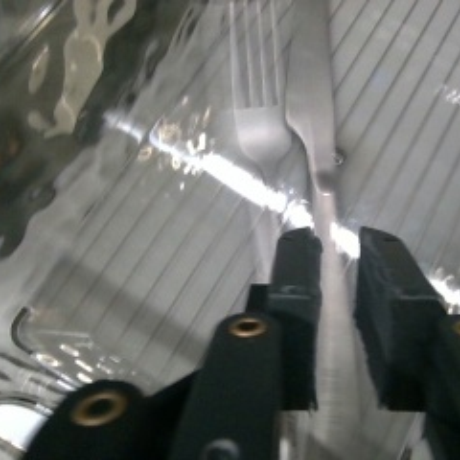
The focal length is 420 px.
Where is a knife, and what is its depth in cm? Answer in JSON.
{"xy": [309, 92], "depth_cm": 18.5}
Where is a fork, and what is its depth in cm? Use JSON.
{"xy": [257, 71], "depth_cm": 18.6}
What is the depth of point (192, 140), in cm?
17.7
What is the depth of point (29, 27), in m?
0.12
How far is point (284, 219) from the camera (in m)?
0.17
